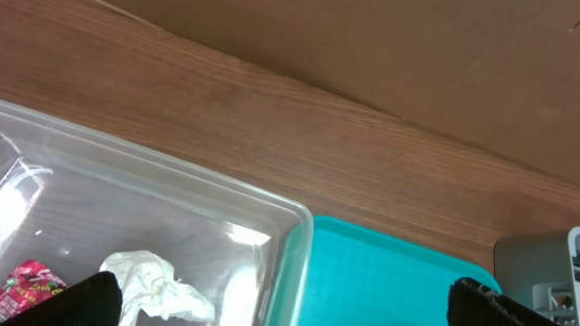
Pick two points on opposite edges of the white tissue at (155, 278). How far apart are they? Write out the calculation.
Real size ≈ 5.9 cm
Opposite edges: (152, 253), (161, 317)
Size in pixels = √((161 - 152)² + (317 - 253)²) = 65 px
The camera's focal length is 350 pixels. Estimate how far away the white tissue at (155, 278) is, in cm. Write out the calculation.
Distance from the camera = focal length × real size / size in pixels = 350 × 5.9 / 65 = 31.8 cm
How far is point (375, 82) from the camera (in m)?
0.478
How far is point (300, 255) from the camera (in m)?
0.314
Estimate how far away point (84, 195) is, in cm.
36.7
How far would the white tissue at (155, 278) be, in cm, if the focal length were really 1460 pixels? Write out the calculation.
Distance from the camera = focal length × real size / size in pixels = 1460 × 5.9 / 65 = 132.5 cm
